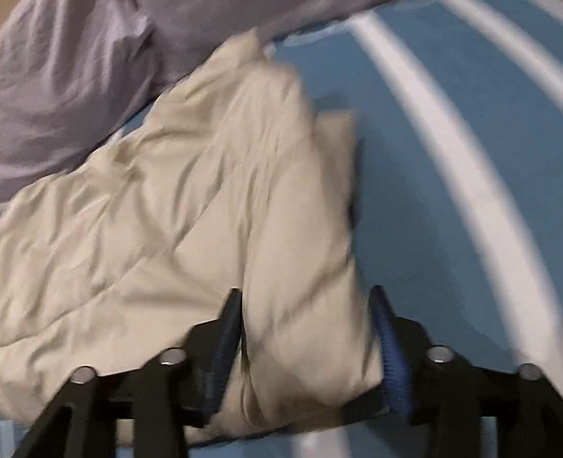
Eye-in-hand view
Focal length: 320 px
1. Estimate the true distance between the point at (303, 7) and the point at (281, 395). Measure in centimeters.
38.4
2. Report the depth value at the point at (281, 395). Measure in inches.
4.0
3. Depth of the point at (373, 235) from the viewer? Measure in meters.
0.210
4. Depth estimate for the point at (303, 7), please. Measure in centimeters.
30.9
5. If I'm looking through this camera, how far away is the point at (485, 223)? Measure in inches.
7.0
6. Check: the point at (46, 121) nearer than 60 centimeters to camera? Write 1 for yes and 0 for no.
1
